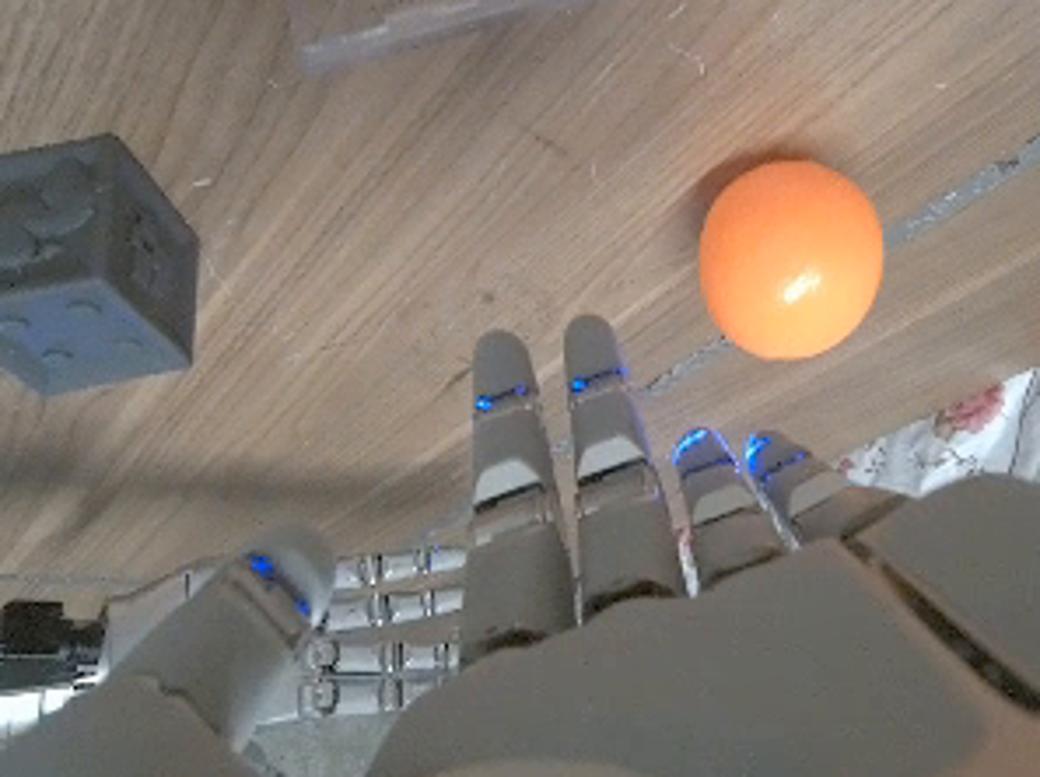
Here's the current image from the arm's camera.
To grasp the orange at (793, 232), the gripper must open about 6.9 centimetres.
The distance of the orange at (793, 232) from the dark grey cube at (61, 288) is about 24.5 centimetres.
